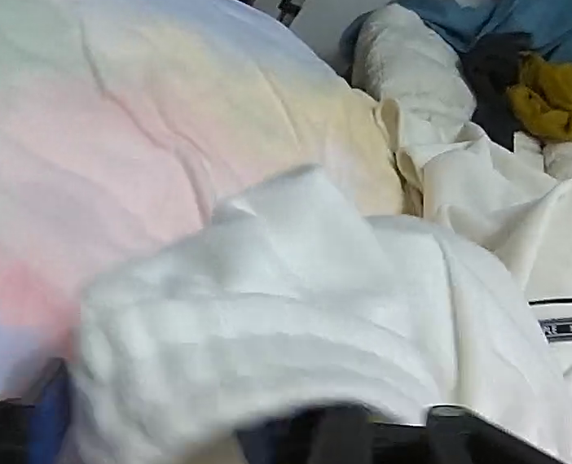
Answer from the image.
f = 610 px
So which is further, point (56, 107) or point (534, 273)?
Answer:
point (534, 273)
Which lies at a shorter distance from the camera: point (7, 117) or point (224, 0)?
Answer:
point (7, 117)
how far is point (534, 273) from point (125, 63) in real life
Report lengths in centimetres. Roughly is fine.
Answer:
36 cm
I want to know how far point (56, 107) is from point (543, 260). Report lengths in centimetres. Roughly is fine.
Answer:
37 cm
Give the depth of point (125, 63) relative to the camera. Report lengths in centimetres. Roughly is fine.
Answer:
46 cm
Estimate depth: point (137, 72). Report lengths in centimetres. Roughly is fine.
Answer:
46 cm
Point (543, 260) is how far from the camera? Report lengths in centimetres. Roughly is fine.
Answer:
45 cm
